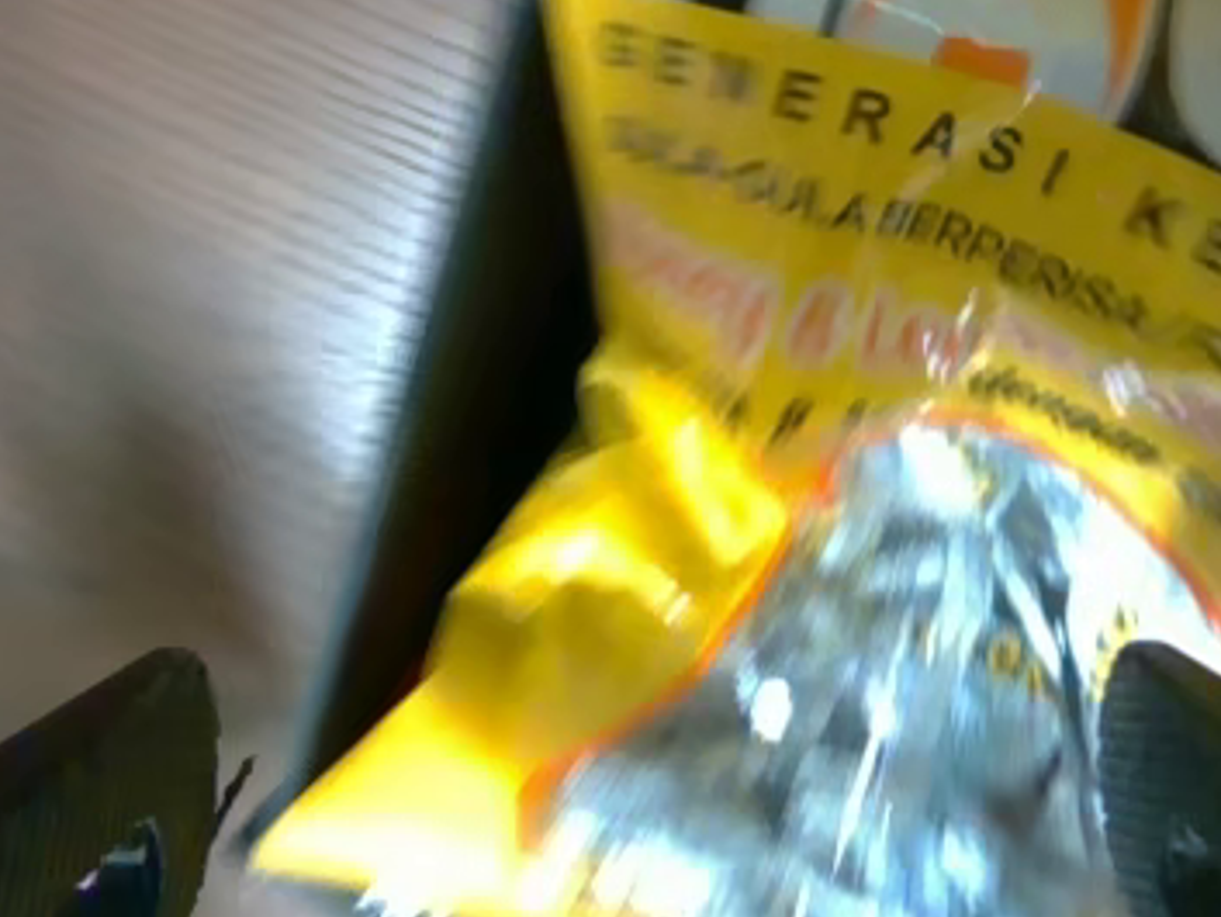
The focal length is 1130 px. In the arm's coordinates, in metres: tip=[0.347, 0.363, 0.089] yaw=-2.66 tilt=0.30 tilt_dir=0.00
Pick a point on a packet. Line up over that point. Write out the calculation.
Packet: pixel (949, 257)
Going straight down, the gripper lands at: (707, 585)
Offset right in the picture ≈ 0.022 m
Offset up in the picture ≈ 0.033 m
Picture right, in the arm's axes = (cos(yaw), sin(yaw)) = (cos(-2.66), sin(-2.66)) = (-0.886, -0.463)
Picture up, in the arm's axes = (-sin(yaw), cos(yaw)) = (0.463, -0.886)
Move = offset right * picture right + offset up * picture up = 0.022 * (-0.886, -0.463) + 0.033 * (0.463, -0.886) = (-0.004, -0.039) m
Goal = tip + move = (0.347, 0.363) + (-0.004, -0.039) = (0.343, 0.324) m
Distance to move = sqrt((-0.004)^2 + (-0.039)^2) = 0.039 m
Lined up before the move (within 0.02 m)? 0.039 >= 0.02, so no
